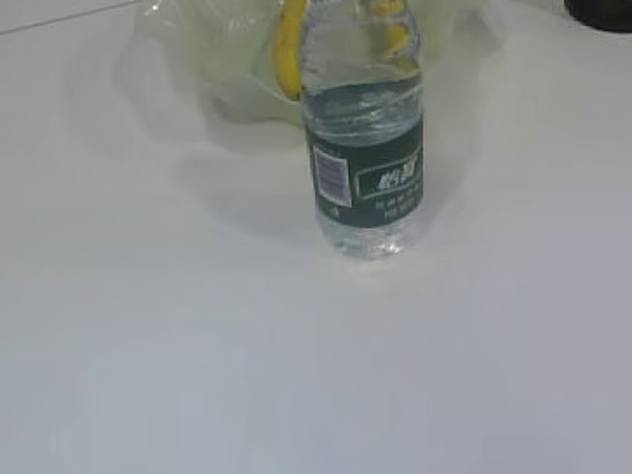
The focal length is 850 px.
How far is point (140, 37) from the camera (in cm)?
62.8
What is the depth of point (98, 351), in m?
0.445
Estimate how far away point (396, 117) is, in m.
0.400
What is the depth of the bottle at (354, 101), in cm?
40.0
